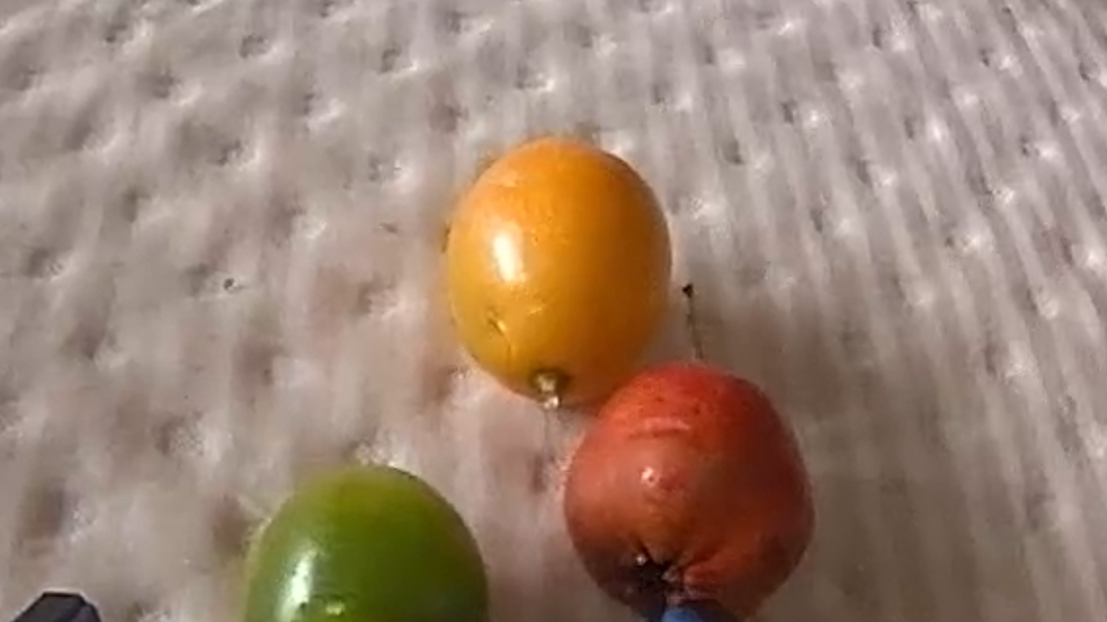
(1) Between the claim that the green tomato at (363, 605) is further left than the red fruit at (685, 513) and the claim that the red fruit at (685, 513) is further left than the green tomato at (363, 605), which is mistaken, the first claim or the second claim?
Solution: The second claim
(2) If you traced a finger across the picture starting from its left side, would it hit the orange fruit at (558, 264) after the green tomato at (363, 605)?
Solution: Yes
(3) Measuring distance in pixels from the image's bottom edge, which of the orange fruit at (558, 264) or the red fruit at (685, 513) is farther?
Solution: The orange fruit
